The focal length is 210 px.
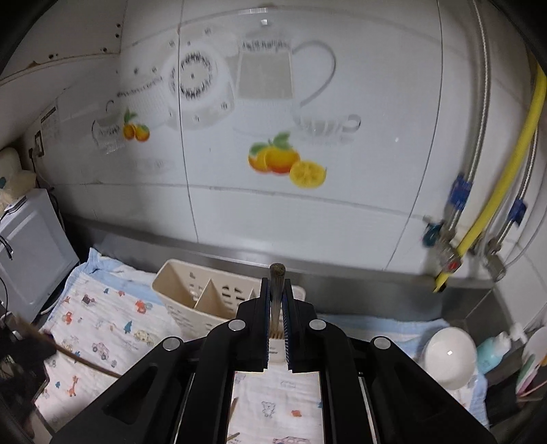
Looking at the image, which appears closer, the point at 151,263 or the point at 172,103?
the point at 172,103

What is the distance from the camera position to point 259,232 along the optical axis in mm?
324

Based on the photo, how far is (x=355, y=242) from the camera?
300 millimetres

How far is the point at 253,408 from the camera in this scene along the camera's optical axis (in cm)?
22.9

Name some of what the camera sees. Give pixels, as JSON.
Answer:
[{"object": "white appliance", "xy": [30, 252]}, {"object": "caddy", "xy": [191, 301]}, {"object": "bottle", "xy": [493, 351]}, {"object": "white bowl", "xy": [450, 355]}]

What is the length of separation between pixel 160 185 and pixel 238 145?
0.159 meters

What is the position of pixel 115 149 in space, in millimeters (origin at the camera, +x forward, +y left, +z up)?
(278, 283, 150)

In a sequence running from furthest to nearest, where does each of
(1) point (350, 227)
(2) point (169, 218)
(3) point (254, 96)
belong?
(2) point (169, 218), (1) point (350, 227), (3) point (254, 96)

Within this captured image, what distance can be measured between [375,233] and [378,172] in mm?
93

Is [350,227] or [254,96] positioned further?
[350,227]

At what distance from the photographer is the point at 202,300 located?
0.266 meters

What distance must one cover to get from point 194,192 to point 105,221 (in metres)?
0.312

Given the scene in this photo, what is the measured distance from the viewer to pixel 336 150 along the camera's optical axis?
230mm

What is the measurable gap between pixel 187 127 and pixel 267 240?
0.209m

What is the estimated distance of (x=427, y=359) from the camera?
228 mm

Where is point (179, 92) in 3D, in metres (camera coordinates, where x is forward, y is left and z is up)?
(0.214, 0.124, 0.186)

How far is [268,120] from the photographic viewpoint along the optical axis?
0.735ft

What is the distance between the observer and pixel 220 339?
0.068m
